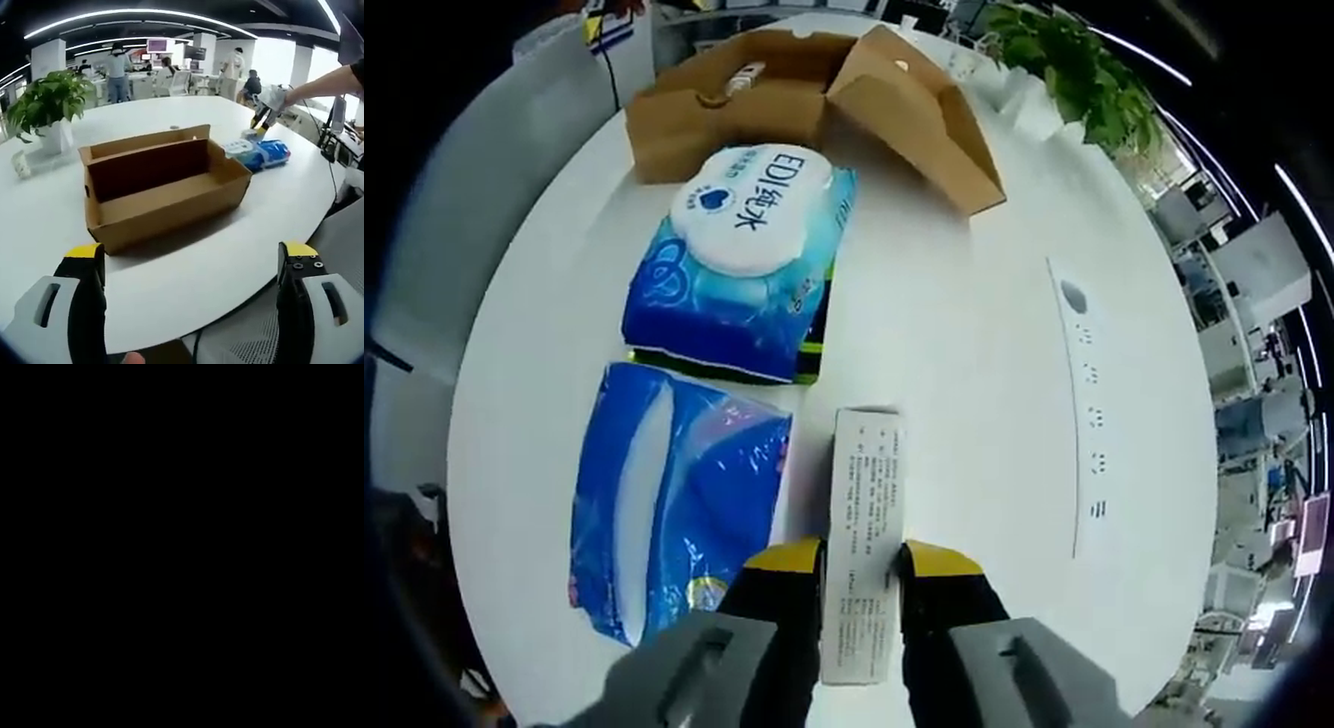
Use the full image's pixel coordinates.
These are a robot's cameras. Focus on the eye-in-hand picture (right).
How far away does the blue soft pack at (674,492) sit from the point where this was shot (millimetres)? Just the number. 98
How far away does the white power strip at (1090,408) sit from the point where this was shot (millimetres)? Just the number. 241
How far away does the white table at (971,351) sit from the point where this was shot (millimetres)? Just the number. 217
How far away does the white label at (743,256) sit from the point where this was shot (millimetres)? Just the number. 119
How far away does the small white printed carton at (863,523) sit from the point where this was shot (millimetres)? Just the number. 112
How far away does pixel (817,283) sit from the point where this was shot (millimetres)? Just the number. 159
